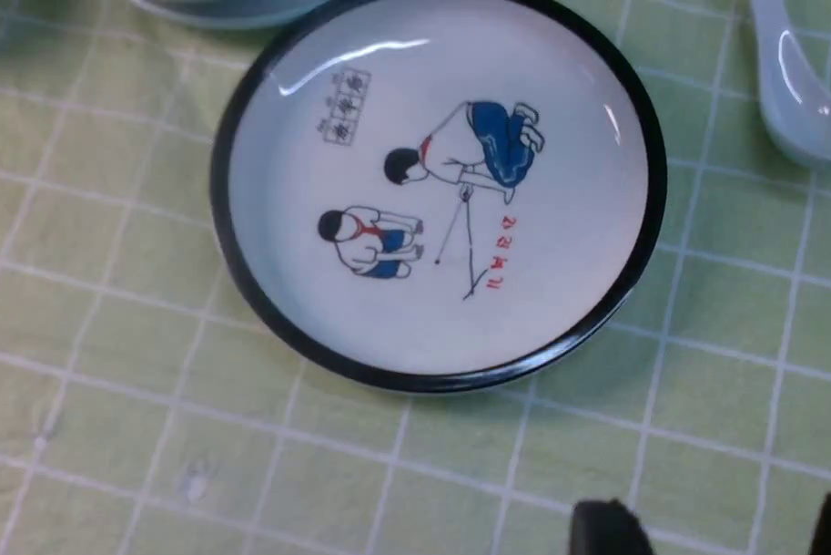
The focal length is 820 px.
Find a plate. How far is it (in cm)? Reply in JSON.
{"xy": [440, 149], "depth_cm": 36.6}
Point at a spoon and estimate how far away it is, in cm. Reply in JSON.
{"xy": [821, 133], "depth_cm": 35.1}
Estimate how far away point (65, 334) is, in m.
0.356
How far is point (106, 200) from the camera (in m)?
0.371
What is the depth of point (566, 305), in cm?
33.6
